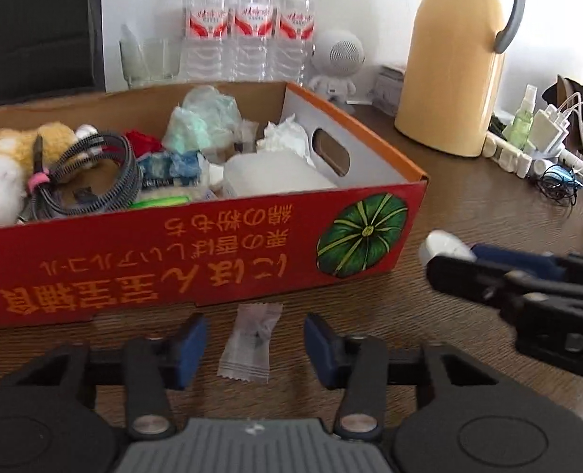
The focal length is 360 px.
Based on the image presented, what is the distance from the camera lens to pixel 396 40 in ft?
1.82

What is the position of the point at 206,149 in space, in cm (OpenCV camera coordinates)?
(-7.2, -7.5, 29.2)

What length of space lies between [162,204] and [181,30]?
1.104 feet

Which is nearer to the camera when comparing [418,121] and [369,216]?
[369,216]

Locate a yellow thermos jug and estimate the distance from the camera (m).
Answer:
[456,58], 0.379 m

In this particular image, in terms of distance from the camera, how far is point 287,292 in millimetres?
206

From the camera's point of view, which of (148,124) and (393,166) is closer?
(393,166)

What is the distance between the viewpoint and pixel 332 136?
29.0cm

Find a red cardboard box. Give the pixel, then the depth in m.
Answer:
[144,276], 0.158 m

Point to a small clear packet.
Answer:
[252, 342]

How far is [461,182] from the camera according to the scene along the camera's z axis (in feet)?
1.24

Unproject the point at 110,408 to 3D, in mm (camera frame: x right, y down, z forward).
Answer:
(-78, 78, 129)

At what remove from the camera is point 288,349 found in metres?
0.17

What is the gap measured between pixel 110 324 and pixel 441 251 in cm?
17.6

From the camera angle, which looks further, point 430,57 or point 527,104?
point 527,104

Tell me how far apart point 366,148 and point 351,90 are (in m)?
0.34

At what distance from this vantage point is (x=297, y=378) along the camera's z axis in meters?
0.16

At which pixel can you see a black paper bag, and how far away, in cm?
(5,11), 23.9 cm

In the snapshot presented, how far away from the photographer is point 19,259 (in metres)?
0.12

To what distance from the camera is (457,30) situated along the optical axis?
359 millimetres

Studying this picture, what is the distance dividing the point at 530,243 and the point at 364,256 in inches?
8.43
